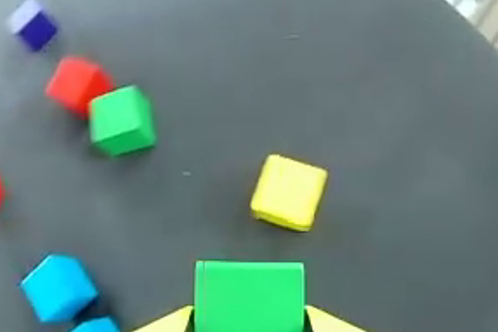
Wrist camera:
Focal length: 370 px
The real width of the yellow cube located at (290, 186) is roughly 3.3 cm.
